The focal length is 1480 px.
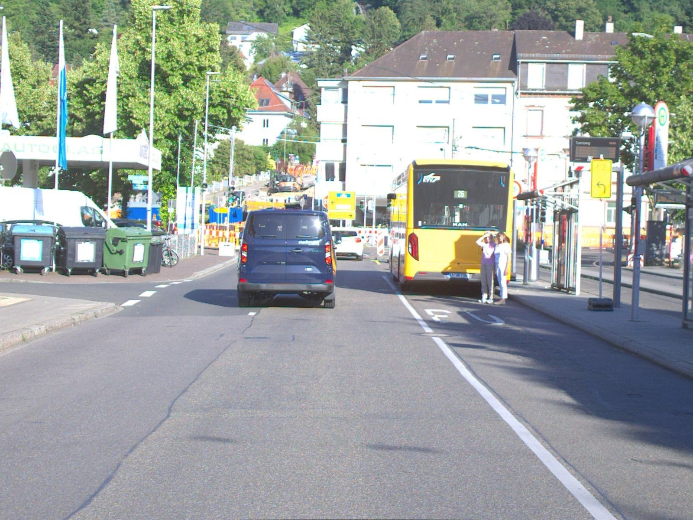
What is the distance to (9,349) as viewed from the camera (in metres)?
19.4

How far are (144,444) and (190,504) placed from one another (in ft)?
8.15

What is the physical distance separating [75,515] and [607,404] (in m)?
7.58

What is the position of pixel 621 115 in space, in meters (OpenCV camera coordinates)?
(13.50, -7.03, 72.81)

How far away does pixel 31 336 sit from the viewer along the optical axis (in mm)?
20880

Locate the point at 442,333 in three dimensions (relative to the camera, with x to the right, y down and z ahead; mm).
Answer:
(1531, 1162, 23546)

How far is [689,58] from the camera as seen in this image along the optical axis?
7292 centimetres

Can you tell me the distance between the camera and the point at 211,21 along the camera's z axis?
260 ft

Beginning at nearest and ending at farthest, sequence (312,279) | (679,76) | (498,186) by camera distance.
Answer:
(312,279), (498,186), (679,76)

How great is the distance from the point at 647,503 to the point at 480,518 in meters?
1.19

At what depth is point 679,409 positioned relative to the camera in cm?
1436

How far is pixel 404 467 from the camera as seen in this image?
9936 millimetres

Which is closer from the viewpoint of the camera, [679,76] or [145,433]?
[145,433]

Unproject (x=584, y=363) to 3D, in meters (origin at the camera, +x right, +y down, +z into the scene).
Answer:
(3.11, 1.35, 19.41)

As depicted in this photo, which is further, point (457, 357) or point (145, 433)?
point (457, 357)

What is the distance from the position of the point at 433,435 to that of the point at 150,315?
16.3 m

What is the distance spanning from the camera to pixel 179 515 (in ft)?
26.9

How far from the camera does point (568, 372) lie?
700 inches

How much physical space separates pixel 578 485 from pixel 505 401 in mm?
4997

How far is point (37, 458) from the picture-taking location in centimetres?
1033

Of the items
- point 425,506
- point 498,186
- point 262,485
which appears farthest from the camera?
point 498,186

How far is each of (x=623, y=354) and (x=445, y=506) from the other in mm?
12534
